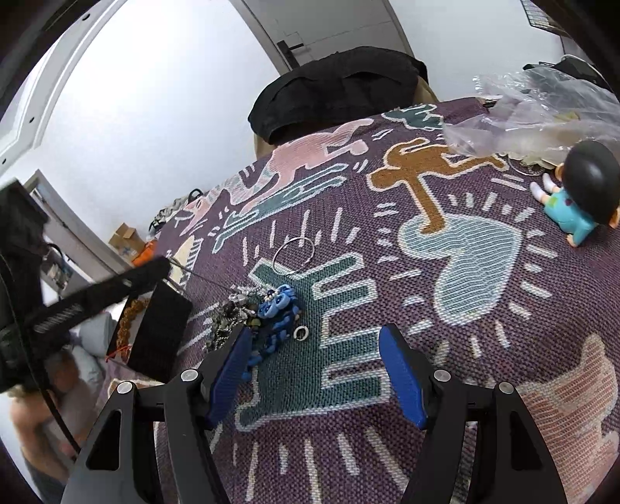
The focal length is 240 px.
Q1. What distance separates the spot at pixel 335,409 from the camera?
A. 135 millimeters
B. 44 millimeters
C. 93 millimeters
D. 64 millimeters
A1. A

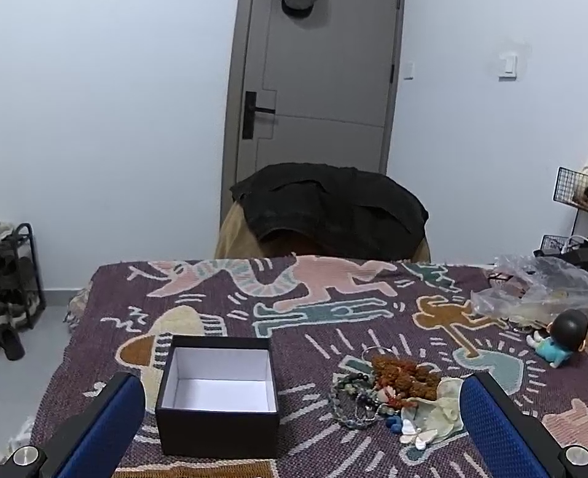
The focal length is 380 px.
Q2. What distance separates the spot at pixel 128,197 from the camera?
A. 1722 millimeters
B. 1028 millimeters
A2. A

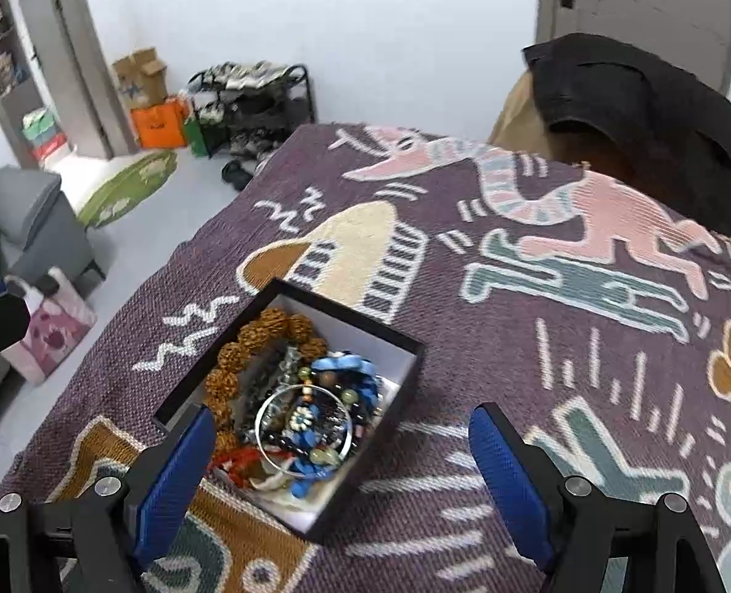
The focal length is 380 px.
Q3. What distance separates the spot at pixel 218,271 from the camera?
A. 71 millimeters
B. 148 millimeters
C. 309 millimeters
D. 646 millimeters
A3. C

